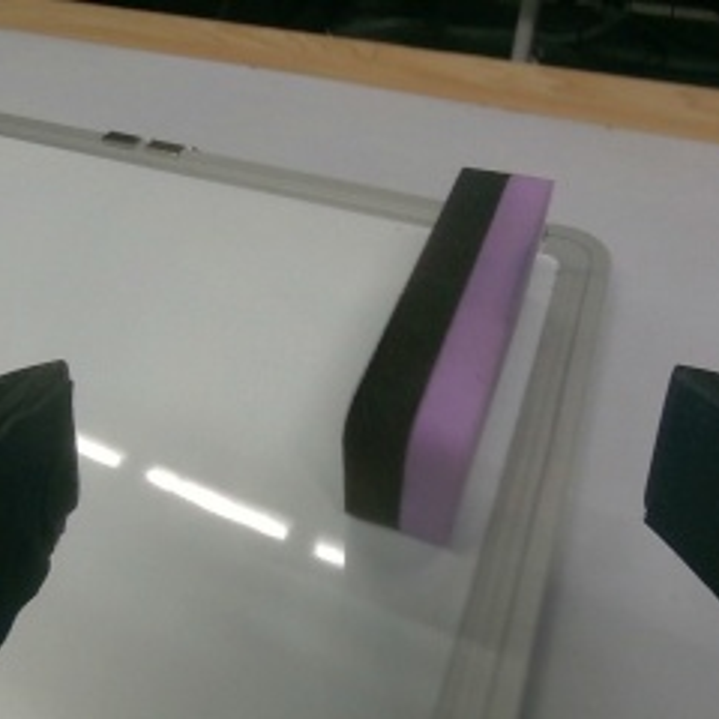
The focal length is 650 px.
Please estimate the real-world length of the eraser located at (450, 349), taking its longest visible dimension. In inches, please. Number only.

4.3

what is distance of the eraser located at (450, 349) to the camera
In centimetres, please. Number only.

15.3

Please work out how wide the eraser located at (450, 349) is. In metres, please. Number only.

0.029

